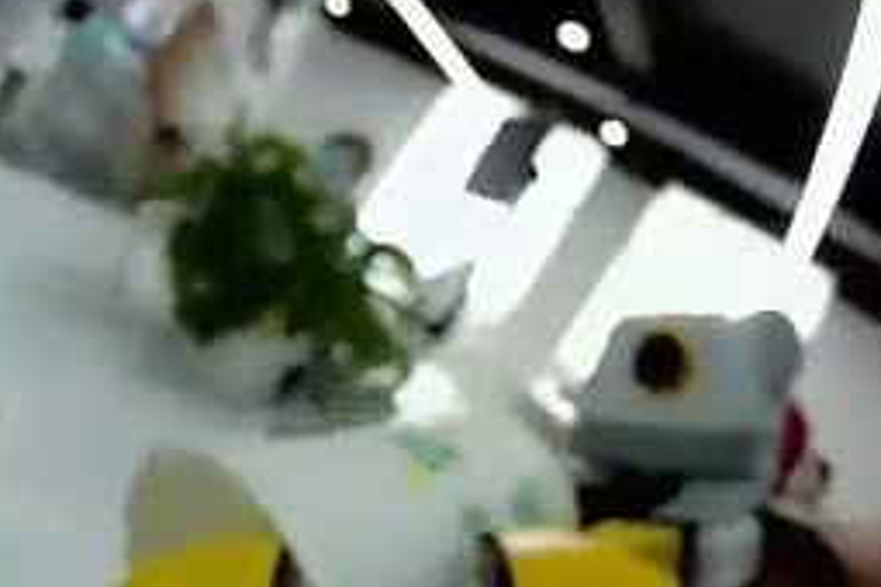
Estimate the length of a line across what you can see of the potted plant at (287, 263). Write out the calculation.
Physical size ≈ 28.1 cm
Edges: (169, 281), (398, 248)
Apparent size = √((398 - 169)² + (281 - 248)²) = 231 px
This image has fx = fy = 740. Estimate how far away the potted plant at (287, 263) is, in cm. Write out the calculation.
Depth = focal length · physical size / apparent size = 740 · 28.1 / 231 = 90.0 cm
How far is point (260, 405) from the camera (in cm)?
91.3
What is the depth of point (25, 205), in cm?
106.4
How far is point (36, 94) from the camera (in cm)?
264.7
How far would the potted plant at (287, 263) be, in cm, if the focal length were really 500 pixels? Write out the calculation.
Depth = focal length · physical size / apparent size = 500 · 28.1 / 231 = 60.8 cm
